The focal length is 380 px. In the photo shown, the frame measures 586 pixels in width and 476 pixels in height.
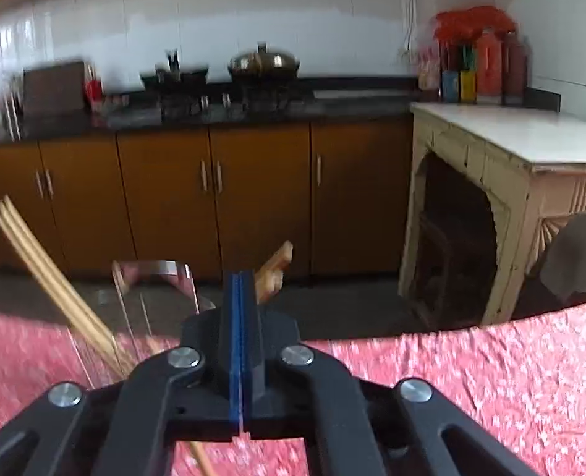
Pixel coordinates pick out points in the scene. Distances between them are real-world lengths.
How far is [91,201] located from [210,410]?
1584 millimetres

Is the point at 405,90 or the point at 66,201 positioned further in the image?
the point at 405,90

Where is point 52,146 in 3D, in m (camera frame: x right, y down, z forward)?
(-0.978, -0.357, 1.294)

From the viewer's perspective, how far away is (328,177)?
1.432 m

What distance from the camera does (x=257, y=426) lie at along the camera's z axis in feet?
0.236

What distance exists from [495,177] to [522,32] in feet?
4.390

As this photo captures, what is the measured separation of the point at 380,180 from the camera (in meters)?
1.450

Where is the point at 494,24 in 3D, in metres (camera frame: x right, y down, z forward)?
(1.037, -0.981, 1.455)

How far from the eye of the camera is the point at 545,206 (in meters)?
0.651

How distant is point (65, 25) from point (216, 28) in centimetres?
86.5

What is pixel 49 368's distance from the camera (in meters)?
0.403

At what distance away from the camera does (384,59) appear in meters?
1.751

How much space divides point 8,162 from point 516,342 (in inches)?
72.16

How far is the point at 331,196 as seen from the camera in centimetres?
147.0

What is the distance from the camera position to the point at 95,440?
6.4 cm

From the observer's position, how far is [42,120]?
154.2cm

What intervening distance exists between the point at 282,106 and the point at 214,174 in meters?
0.396

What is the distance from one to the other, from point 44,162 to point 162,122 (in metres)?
0.560

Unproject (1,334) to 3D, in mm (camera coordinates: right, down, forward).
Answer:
(-429, 165, 439)

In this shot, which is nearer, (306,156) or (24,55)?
(306,156)
